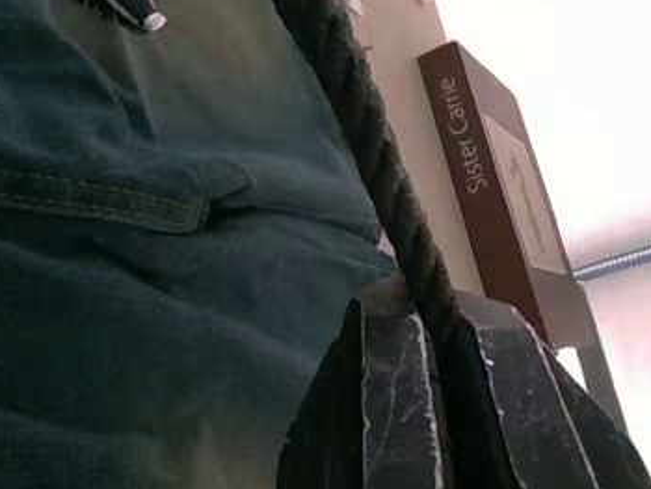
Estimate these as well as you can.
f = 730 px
**How far is point <439, 348> from me, looking through this camera?
A: 3.1 inches B: 6.4 inches C: 1.5 inches D: 13.3 inches**
A

**What's the depth of point <207, 142> in this frame?
A: 11.5 inches B: 7.3 inches**
A

**Say how far point <207, 142> is from point <212, 274>.
A: 8.4 inches B: 4.5 inches C: 15.5 inches D: 2.4 inches**
D

**Could you work out the distance between point <638, 92> and point <439, 348>?
A: 32.9 inches B: 16.3 inches**
A

**Determine whether point <560, 82> is positioned farther from the camera than point <477, 251>.
A: Yes B: No**
A

**how about point <39, 326>, is it farther than 20 inches from the camera
A: No B: Yes**
A

**How far from point <560, 82> is point <39, 326>?
A: 44.0 inches B: 30.5 inches**
B

